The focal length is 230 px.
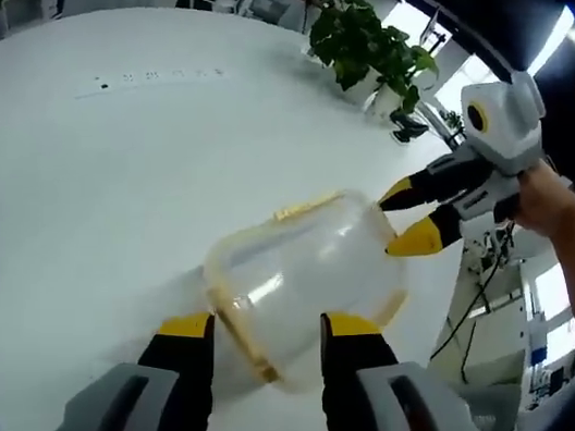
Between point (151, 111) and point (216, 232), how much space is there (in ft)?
0.603

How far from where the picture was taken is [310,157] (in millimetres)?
332

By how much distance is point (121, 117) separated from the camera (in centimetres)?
20.9

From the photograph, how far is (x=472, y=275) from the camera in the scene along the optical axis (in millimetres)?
2443

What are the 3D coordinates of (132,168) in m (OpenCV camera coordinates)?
(-0.155, -0.046, 0.190)

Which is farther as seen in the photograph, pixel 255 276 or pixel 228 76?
pixel 228 76

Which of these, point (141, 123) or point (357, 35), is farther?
point (357, 35)

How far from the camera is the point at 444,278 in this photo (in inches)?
14.30

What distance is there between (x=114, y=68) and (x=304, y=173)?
1.188 ft

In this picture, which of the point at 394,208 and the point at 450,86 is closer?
the point at 394,208

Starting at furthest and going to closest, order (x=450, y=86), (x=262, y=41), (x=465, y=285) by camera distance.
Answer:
(x=450, y=86) > (x=465, y=285) > (x=262, y=41)

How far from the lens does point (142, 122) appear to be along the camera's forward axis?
221mm

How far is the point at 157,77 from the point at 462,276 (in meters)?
3.305

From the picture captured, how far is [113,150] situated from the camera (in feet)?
0.612

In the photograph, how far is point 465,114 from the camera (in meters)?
0.161

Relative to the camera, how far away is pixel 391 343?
23.2 centimetres

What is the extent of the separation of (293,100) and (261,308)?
1.220 feet

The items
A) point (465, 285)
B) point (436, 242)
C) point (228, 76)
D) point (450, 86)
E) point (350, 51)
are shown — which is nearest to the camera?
point (436, 242)

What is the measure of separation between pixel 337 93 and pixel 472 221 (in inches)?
20.91

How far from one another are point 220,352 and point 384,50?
24.89 inches

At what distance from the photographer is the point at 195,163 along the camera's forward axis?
231 mm

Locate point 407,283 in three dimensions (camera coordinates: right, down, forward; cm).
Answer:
(17.9, 10.2, 29.9)

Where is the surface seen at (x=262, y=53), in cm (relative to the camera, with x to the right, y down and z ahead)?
(-6.0, -41.6, 48.8)
